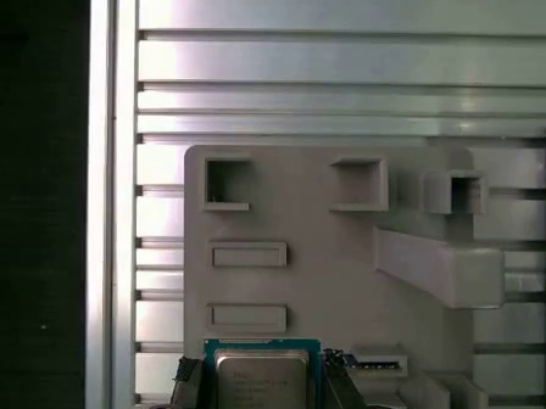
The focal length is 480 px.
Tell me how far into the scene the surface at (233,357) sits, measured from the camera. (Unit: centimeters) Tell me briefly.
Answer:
The surface at (233,357) appears at a camera distance of 15.0 cm.
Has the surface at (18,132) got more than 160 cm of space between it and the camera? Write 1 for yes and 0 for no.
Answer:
0
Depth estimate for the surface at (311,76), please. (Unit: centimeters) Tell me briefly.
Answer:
Relative to the camera, the surface at (311,76) sits at a depth of 37.1 cm.
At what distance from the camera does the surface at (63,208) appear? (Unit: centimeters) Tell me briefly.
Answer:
The camera is separated from the surface at (63,208) by 117.6 cm.
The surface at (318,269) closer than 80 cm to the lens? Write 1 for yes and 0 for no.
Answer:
1
